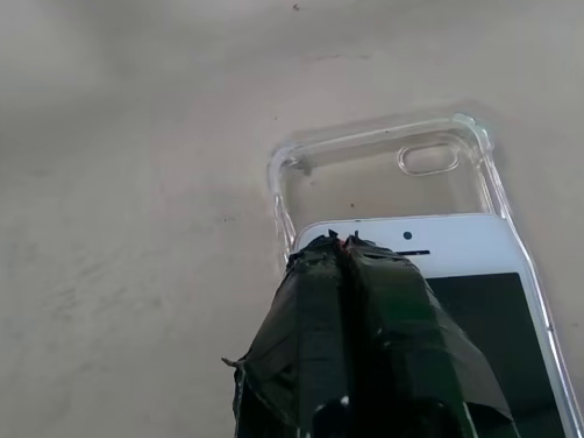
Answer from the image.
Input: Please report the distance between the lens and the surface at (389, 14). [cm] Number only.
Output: 13
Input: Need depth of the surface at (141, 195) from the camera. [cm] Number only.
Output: 11
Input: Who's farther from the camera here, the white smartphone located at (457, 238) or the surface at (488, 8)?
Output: surface at (488, 8)
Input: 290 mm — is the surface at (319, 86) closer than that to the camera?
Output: Yep
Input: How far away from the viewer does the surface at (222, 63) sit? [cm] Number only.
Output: 12
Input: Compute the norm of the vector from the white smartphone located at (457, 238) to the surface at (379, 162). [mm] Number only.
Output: 27
